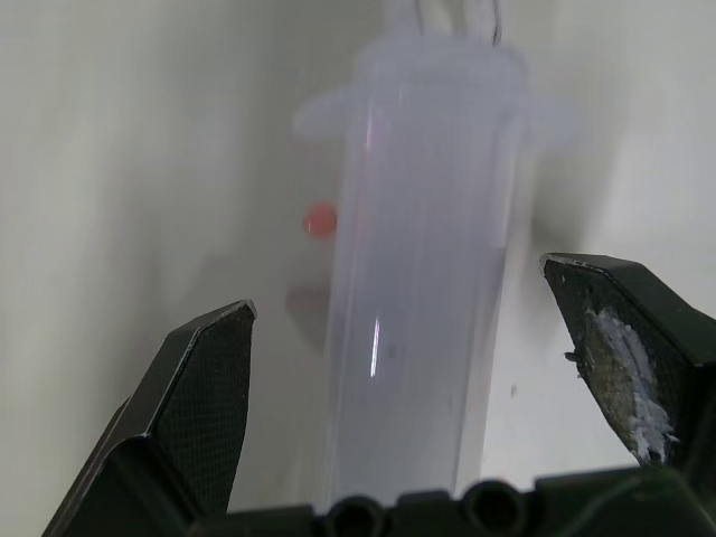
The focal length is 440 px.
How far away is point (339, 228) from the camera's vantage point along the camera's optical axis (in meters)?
0.095

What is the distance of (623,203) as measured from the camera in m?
0.105

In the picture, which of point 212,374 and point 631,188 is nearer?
point 212,374

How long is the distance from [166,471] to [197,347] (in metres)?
0.020

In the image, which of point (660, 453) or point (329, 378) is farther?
point (329, 378)

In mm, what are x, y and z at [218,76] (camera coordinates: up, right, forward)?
(49, -35, 114)

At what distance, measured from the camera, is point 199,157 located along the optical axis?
4.57 inches

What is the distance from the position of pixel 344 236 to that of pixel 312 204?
0.082ft

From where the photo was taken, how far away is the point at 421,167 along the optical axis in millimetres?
84

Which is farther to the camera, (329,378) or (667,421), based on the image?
(329,378)

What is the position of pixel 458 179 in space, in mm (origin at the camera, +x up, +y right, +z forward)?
(17, 20, 85)

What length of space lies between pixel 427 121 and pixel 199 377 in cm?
6.1

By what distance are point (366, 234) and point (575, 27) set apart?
0.072m

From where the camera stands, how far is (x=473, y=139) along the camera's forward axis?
84 millimetres

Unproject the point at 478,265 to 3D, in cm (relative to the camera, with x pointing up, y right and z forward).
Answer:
(0.0, 2.5, 9.0)

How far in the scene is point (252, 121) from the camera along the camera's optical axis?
0.114 m

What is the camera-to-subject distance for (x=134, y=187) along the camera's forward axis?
117 millimetres

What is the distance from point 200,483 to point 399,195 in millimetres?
60

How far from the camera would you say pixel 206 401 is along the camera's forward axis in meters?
0.073

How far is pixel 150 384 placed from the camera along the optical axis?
0.218 ft
